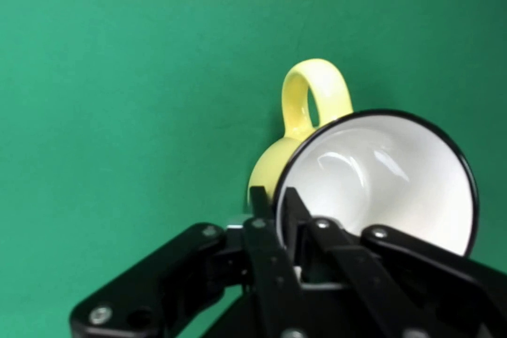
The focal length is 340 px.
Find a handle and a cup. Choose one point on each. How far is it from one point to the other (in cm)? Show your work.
Handle: at (315, 74), depth ≈ 16.9 cm
Cup: at (378, 170), depth ≈ 19.0 cm
Gap in the image plane ≈ 6.2 cm
Depth gap = 19.0 - 16.9 = 2.1 cm
Total distance = √(gap in the image plane² + depth gap²) = √(6.2² + 2.1²) = 6.5 cm
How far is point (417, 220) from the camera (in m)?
0.173
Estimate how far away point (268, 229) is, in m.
0.123
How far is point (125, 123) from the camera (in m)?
0.229
